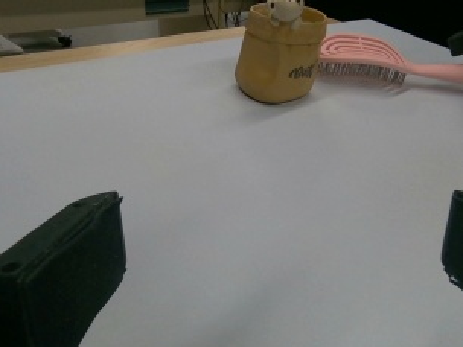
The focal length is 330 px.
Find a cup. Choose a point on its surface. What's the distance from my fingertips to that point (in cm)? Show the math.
Where the fingertips would meet: at (276, 204), depth ≈ 11.4 cm
Cup: at (276, 69), depth ≈ 30.7 cm
Forward = object depth - fingertip depth = 30.7 - 11.4 = 19.3 cm
Right of the fingertips ≈ 1.6 cm
Down from the fingertips ≈ -11.3 cm
Total distance = √(forward² + right² + down²) = √(19.3² + 1.6² + (-11.3)²) = 22.4 cm
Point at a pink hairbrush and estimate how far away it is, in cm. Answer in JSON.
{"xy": [357, 55], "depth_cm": 38.2}
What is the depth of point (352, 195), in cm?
24.0
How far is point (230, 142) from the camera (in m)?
0.274
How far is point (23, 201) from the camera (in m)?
0.201
